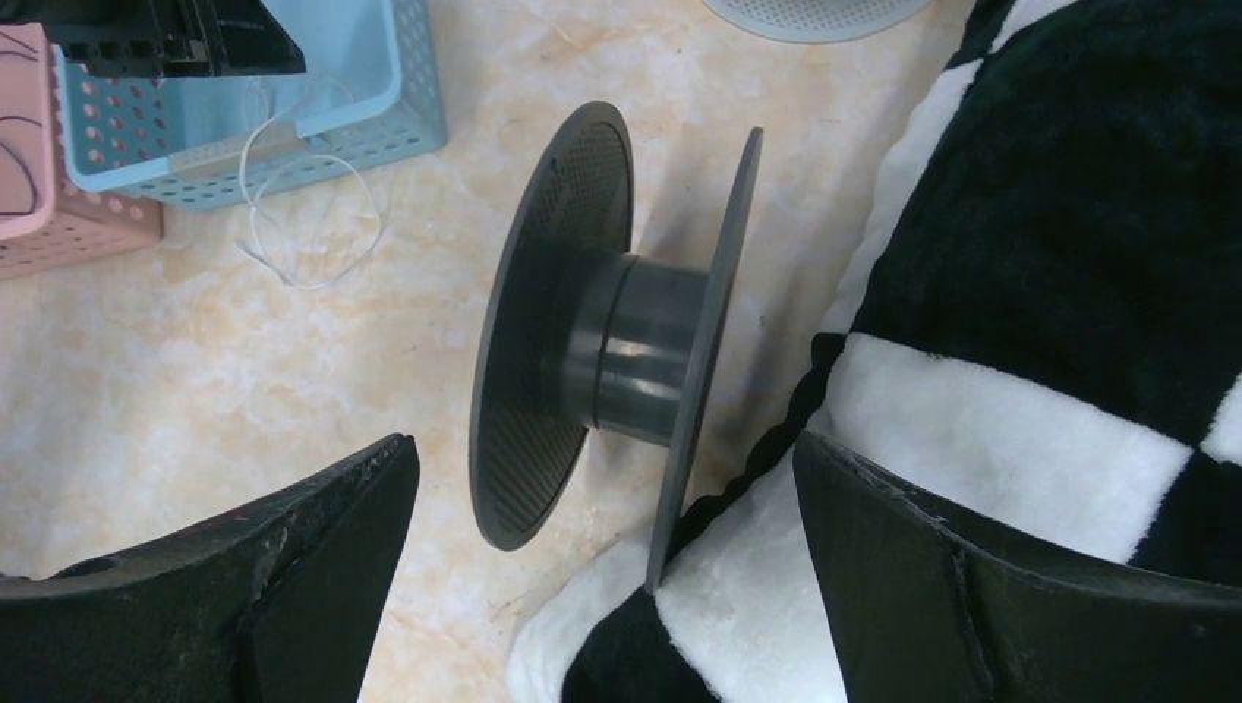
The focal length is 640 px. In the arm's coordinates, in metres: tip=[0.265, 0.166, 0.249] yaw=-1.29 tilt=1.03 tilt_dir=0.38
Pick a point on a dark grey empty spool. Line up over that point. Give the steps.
Dark grey empty spool: pixel (614, 343)
Going straight down, the gripper lands at: (674, 450)
Offset right in the picture ≈ -0.012 m
Offset up in the picture ≈ 0.039 m
Picture right, in the arm's axes = (cos(yaw), sin(yaw)) = (cos(-1.29), sin(-1.29)) = (0.277, -0.961)
Picture up, in the arm's axes = (-sin(yaw), cos(yaw)) = (0.961, 0.277)
Move = offset right × picture right + offset up × picture up = -0.012 × (0.277, -0.961) + 0.039 × (0.961, 0.277) = (0.034, 0.022) m
New position = tip + move = (0.265, 0.166) + (0.034, 0.022) = (0.299, 0.188) m
Length of the move = √(0.034² + 0.022²) = 0.040 m
Lined up before moving (within 0.02 m)? 0.040 ≥ 0.02, so no
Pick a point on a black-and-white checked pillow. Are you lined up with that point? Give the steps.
Black-and-white checked pillow: pixel (1055, 220)
Going straight down, the gripper lands at: (674, 450)
Offset right in the picture ≈ 0.136 m
Offset up in the picture ≈ 0.073 m
Picture right, in the arm's axes = (cos(yaw), sin(yaw)) = (cos(-1.29), sin(-1.29)) = (0.277, -0.961)
Picture up, in the arm's axes = (-sin(yaw), cos(yaw)) = (0.961, 0.277)
Move = offset right × picture right + offset up × picture up = 0.136 × (0.277, -0.961) + 0.073 × (0.961, 0.277) = (0.108, -0.110) m
New position = tip + move = (0.265, 0.166) + (0.108, -0.110) = (0.373, 0.056) m
Length of the move = √(0.108² + (-0.110)²) = 0.154 m
Lined up (within 0.02 m)? 0.154 ≥ 0.02, so no
